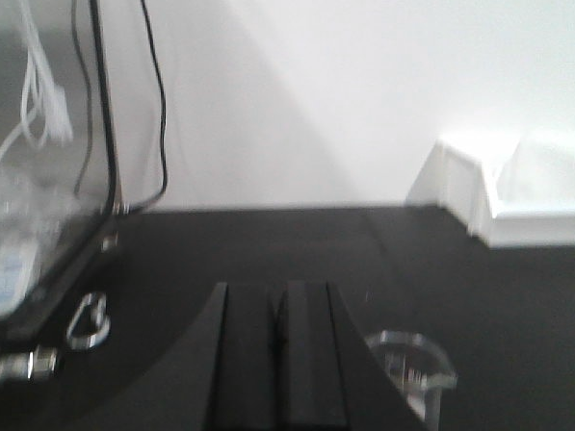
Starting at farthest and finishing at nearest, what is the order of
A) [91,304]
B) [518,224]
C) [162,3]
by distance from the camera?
[162,3] > [518,224] > [91,304]

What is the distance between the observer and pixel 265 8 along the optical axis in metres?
0.758

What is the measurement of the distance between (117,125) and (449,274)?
581 mm

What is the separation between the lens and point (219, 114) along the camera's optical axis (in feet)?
2.652

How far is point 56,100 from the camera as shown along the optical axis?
547mm

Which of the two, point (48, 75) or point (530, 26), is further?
point (530, 26)

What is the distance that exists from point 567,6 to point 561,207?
1.219 ft

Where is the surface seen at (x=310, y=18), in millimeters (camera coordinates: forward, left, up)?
(766, -38, 323)

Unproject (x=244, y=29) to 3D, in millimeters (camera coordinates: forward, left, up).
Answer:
(767, 71, 306)

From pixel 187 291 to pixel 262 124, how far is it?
1.189 ft

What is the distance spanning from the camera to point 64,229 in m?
0.571

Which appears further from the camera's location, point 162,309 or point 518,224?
point 518,224

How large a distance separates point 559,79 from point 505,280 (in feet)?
1.449

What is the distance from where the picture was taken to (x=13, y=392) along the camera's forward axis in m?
0.406

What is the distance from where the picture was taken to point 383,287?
0.572m

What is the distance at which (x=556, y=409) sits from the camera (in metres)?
0.383

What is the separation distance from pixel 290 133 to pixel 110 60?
0.323m

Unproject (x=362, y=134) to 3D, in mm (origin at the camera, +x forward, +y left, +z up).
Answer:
(834, -133, 144)

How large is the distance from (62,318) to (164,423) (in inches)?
19.70

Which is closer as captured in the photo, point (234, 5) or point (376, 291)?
point (376, 291)

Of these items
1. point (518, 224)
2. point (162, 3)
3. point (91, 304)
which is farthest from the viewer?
point (162, 3)

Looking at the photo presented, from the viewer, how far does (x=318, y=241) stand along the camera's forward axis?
706 mm

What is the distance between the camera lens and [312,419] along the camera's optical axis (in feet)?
0.233
